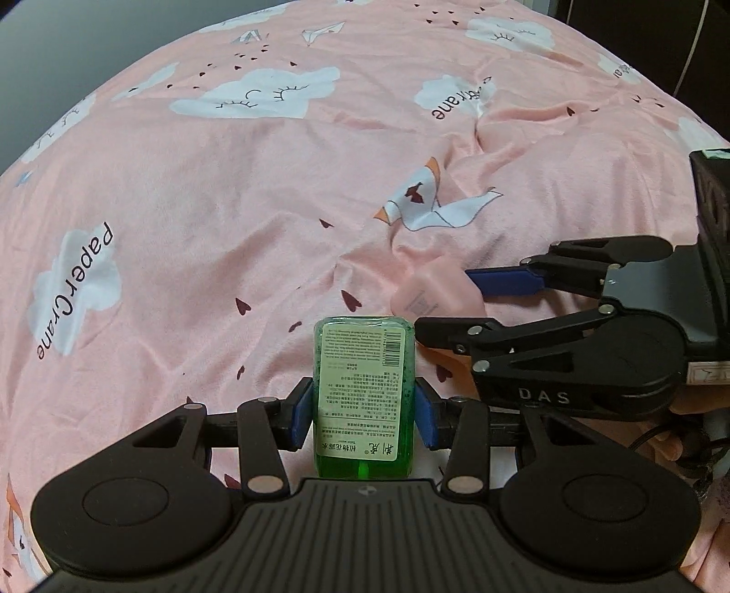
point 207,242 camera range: 252 mm
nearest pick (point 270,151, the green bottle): the green bottle
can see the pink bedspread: yes
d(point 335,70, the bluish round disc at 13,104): not in view
